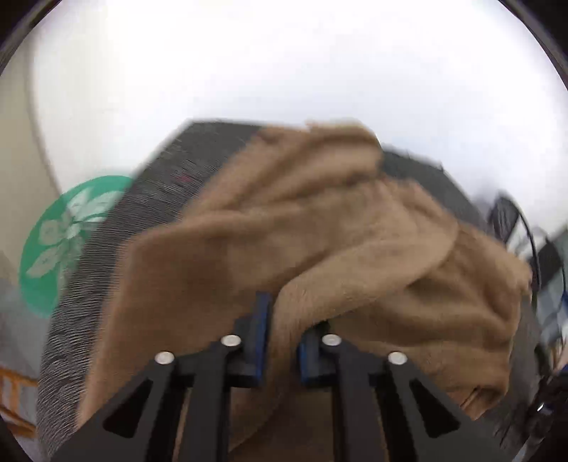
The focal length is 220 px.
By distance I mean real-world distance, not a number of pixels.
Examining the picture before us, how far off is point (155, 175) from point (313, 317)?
0.279 meters

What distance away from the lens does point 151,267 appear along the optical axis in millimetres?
123

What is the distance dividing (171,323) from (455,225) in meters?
0.367

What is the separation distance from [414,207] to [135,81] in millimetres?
679

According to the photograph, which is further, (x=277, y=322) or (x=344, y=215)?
(x=344, y=215)

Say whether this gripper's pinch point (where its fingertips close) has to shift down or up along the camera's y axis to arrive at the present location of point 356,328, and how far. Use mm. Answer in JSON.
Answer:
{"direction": "down", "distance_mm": 27}

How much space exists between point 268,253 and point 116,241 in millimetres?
158

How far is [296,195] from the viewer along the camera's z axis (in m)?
0.216

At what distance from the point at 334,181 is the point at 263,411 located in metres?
0.230

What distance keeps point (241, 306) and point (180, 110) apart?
0.540 metres

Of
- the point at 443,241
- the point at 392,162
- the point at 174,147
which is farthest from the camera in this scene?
the point at 392,162

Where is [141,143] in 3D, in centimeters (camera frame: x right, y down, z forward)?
(-40.7, -28.3, 50.4)

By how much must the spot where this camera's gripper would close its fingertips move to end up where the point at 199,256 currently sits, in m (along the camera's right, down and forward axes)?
(-0.056, -0.023, 0.014)

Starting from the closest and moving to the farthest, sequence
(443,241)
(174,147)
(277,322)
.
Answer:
(277,322) → (443,241) → (174,147)

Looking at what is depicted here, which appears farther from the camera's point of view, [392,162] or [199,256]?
[392,162]

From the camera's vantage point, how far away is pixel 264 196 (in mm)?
205

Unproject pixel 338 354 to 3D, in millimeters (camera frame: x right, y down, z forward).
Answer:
(20, 40, 67)

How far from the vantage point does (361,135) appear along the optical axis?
0.285 meters

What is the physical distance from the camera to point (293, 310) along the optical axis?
9.1 cm

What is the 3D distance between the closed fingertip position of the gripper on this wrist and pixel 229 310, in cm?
3.5

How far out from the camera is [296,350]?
0.080m

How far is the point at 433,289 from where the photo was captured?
166 mm

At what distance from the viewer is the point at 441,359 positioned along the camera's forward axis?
118 millimetres

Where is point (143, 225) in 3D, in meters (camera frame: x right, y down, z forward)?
(-0.141, -0.015, 0.194)

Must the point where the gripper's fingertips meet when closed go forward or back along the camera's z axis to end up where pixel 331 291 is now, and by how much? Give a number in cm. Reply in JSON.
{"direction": "back", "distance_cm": 2.7}

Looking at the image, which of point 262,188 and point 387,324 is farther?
point 262,188

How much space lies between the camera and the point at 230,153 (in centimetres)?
30.9
